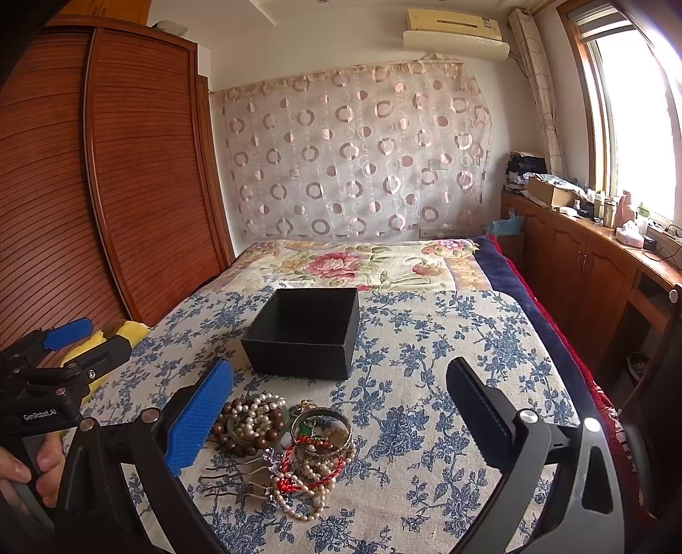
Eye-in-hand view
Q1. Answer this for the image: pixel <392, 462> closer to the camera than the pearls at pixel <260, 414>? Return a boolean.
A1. true

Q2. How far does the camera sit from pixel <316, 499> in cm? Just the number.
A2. 17

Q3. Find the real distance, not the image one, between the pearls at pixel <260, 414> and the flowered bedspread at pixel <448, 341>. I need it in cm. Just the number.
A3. 26

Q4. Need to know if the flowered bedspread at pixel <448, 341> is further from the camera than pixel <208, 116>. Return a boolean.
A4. false

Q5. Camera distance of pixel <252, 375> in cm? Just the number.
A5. 32

